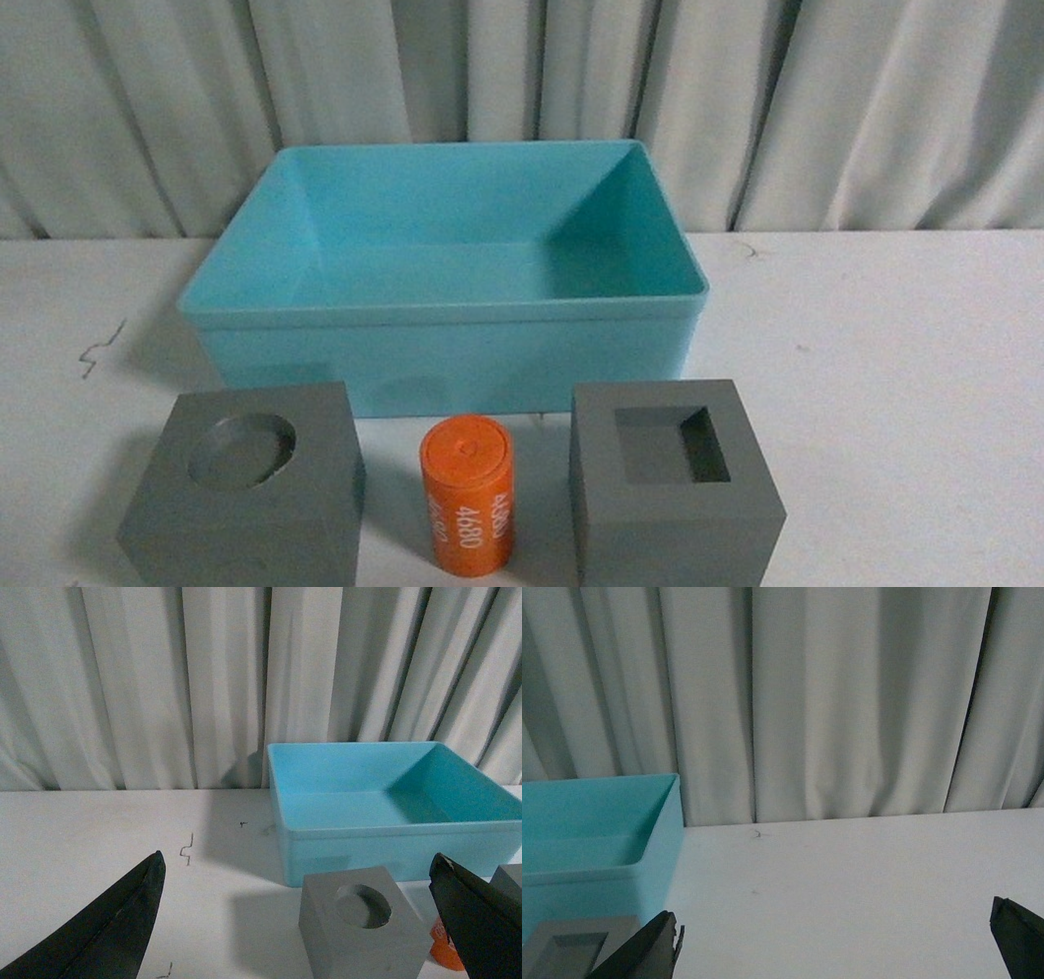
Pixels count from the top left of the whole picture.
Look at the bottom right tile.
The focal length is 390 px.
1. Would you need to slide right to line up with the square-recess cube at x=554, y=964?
no
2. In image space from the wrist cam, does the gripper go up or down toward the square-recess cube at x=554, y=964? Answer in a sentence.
For pointing at the square-recess cube at x=554, y=964, the required shift in the wrist image is down.
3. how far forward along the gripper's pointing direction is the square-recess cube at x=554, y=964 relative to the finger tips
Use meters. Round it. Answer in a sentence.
The fingertips would draw level with the square-recess cube at x=554, y=964 after a forward move of 0.16 m.
